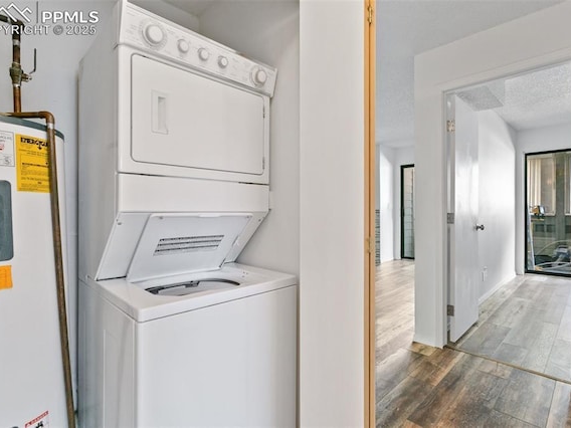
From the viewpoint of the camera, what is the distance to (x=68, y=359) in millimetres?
1350

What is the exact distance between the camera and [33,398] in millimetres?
1245

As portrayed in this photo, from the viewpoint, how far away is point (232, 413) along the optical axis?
118 centimetres

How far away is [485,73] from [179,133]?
8.02 feet

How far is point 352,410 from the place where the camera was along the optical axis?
4.09 ft

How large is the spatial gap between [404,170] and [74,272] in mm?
6781

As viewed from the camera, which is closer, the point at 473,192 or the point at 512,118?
the point at 473,192

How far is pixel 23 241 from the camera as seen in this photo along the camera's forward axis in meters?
1.22

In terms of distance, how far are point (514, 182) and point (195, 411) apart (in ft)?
20.5

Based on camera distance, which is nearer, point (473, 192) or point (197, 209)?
point (197, 209)

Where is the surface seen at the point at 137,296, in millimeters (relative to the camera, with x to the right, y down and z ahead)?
(-531, 298, 1118)

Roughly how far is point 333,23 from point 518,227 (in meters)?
5.83

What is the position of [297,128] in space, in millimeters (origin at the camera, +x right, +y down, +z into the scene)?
(59, -422, 1502)

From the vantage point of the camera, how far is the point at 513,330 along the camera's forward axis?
2.98 meters

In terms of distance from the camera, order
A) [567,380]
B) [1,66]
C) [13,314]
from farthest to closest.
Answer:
[567,380] > [1,66] > [13,314]

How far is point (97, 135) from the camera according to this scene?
1398 mm

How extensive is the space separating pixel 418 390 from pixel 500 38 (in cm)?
267

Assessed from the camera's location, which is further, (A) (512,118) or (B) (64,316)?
(A) (512,118)

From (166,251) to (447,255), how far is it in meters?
2.30

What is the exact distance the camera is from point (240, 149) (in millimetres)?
1493

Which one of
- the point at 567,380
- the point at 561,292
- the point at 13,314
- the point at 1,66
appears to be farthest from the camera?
the point at 561,292

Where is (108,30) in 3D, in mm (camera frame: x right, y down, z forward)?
(-707, -733, 1246)

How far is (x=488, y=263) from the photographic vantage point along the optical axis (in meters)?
3.99
